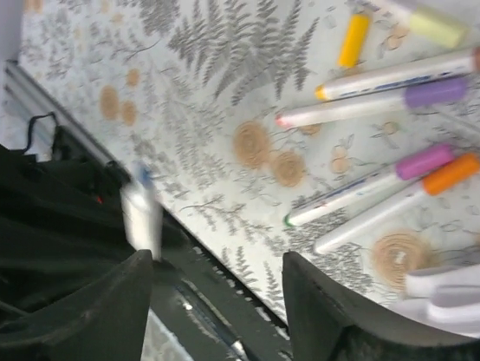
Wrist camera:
Operator check: the yellow pen cap at column 433, row 25 left or right of TCP? Format: JSON
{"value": "right"}
Approach-axis distance from fingertips to the yellow pen cap at column 433, row 25, please. Use centimetres. Format: JSON
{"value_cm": 13.1}
